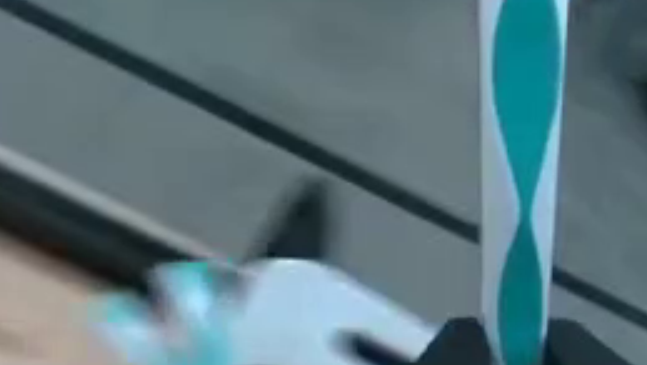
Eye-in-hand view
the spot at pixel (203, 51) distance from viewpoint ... 2170 millimeters
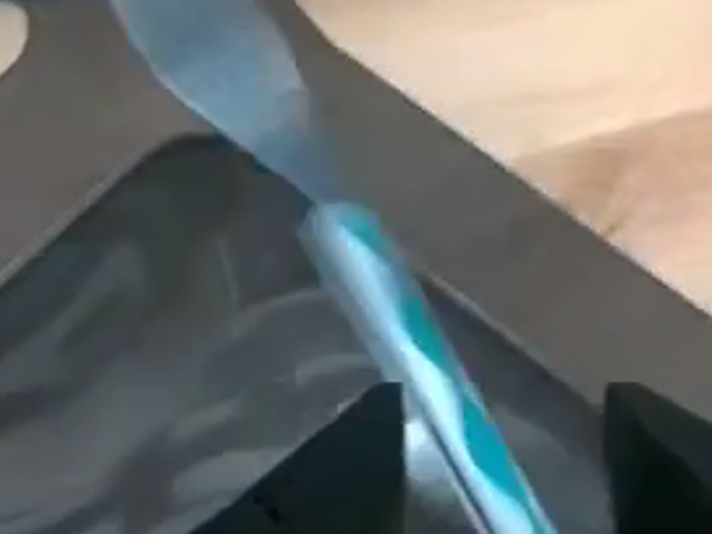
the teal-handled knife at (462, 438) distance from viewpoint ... 144 millimeters
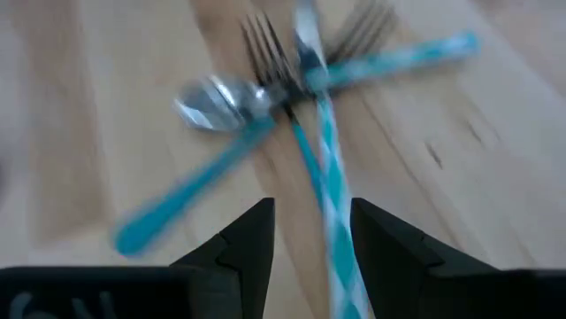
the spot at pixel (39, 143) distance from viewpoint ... 189 millimeters
